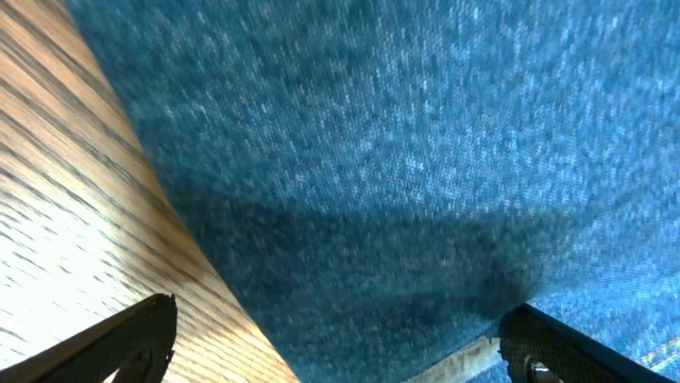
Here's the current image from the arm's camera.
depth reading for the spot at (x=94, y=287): 98 millimetres
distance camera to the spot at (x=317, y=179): 94 millimetres
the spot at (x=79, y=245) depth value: 93 millimetres
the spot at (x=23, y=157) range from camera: 83 millimetres
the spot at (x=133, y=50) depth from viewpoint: 79 millimetres
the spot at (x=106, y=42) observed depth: 77 millimetres
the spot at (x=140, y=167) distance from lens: 91 millimetres
